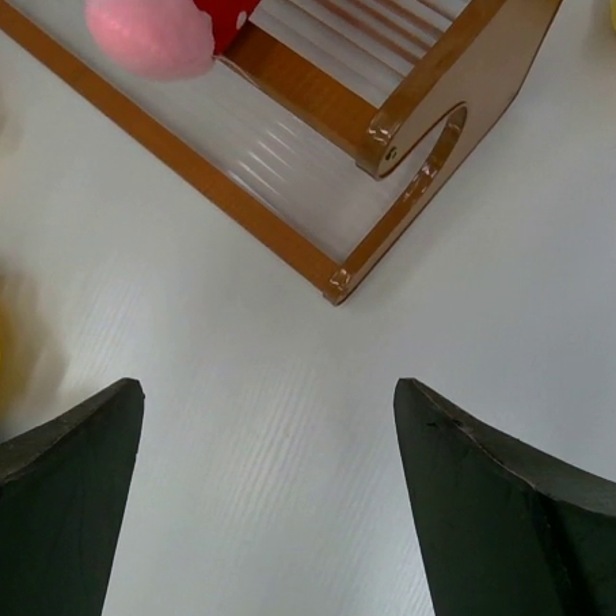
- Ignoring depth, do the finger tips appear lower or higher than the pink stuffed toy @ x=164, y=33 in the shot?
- Lower.
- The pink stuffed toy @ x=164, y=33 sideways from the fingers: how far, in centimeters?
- 3.4 cm left.
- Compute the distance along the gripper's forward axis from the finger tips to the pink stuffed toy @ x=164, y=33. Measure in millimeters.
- 102 mm.
